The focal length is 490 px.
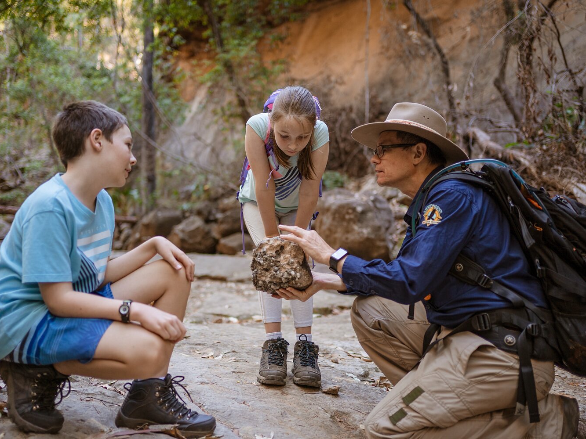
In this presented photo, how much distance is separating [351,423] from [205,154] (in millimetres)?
11818

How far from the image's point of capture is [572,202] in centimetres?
228

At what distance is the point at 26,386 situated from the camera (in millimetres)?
1897

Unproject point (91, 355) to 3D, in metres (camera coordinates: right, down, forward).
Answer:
(-0.74, 0.50, 1.82)

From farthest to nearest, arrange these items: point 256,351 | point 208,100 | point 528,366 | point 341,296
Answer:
point 208,100 → point 341,296 → point 256,351 → point 528,366

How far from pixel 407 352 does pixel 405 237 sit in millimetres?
593

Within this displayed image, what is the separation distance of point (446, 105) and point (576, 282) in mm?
6775

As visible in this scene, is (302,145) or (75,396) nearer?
(75,396)

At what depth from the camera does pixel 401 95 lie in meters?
10.7

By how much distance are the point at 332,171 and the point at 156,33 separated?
559 cm

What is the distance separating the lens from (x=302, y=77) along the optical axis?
12.5 m

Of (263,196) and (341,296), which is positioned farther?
(341,296)

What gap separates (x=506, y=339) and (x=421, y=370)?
1.25ft

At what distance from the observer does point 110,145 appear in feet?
6.61

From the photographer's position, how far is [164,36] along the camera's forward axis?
12011 millimetres

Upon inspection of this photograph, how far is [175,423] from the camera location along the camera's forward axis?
2.04 meters

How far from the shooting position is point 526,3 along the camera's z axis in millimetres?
5139

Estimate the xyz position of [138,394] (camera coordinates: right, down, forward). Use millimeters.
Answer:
(-636, 723, 2045)

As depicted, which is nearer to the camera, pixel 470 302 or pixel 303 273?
pixel 470 302

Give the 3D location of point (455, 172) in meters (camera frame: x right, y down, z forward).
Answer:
(0.74, -0.21, 2.25)

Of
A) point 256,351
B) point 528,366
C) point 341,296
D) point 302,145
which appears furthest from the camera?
point 341,296

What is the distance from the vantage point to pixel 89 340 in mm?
1821

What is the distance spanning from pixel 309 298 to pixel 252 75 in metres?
8.61
